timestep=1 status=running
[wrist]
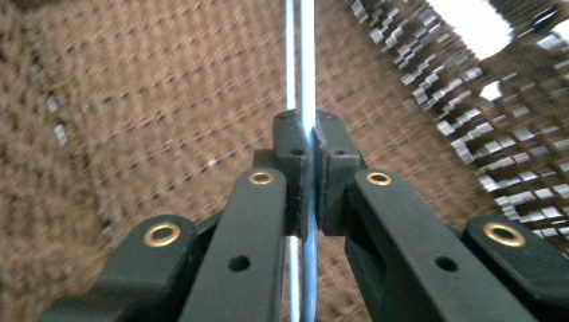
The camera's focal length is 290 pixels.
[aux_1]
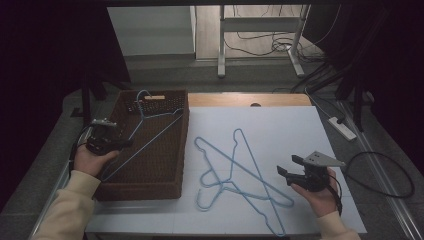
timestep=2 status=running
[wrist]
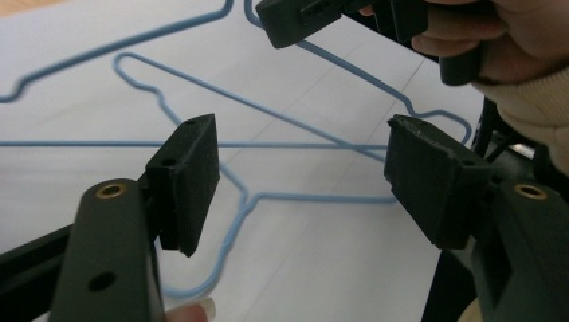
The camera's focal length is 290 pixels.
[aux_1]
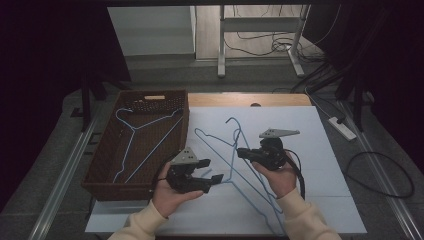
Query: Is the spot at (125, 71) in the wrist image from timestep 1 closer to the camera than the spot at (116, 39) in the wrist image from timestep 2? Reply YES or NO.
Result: YES.
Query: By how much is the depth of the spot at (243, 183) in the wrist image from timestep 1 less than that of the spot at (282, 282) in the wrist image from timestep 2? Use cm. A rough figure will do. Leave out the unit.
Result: 14
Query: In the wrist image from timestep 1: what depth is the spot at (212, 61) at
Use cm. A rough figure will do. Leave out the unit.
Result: 22
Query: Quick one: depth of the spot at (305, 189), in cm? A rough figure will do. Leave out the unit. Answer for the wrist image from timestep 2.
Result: 27
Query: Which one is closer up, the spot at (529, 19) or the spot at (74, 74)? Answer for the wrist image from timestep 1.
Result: spot at (529, 19)
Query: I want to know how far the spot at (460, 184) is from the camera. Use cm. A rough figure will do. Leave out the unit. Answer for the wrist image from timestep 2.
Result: 8
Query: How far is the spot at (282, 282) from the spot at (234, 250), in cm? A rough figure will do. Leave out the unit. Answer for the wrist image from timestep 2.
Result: 4
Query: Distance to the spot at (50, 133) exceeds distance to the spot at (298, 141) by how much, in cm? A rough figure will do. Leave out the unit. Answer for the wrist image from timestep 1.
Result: 7
